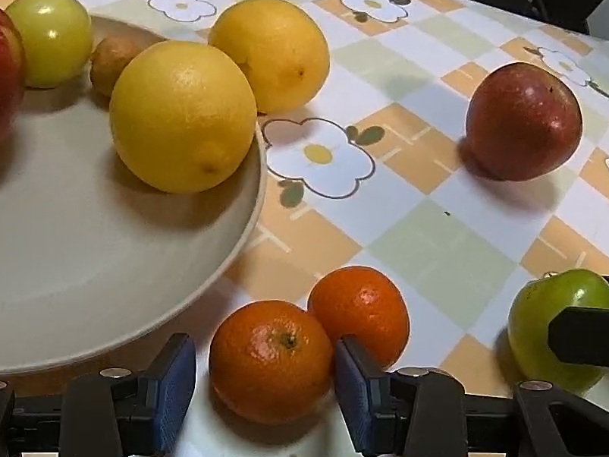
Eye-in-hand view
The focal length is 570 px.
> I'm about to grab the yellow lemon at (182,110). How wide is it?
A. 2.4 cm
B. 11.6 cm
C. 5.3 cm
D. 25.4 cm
C
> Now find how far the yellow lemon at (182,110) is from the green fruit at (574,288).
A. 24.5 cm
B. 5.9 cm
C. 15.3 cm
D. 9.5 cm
C
